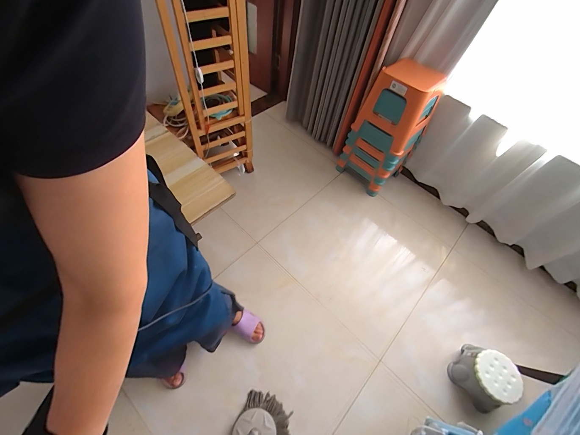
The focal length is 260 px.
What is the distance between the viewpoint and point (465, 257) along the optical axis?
1.35 meters

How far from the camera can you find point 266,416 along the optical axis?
3.096ft

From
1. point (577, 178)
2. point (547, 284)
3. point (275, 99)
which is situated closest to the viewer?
point (577, 178)

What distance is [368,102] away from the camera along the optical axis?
1271 millimetres

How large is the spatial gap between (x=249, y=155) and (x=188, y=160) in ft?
1.88

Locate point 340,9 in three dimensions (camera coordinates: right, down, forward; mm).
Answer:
(250, -1027, 1293)

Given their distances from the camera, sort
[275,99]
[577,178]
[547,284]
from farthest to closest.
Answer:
1. [275,99]
2. [547,284]
3. [577,178]

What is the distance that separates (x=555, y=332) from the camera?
115.5 centimetres

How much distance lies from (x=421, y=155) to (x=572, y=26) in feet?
2.56

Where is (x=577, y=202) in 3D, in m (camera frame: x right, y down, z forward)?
(1.201, -0.065, 1.091)

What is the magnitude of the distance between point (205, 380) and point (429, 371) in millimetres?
909

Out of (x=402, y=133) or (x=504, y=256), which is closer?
(x=402, y=133)

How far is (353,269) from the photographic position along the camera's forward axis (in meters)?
1.32

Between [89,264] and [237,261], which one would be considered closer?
[89,264]

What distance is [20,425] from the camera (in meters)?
0.95

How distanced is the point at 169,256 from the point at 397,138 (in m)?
1.15

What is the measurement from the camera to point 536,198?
1187 millimetres

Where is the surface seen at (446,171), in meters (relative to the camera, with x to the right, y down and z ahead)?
(0.827, -0.246, 1.386)

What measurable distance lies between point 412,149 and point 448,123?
0.20 meters

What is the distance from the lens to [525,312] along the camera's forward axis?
120.0 cm

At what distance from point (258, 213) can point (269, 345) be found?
72.6cm

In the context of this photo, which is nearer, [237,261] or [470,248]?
[237,261]

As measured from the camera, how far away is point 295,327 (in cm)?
113.1
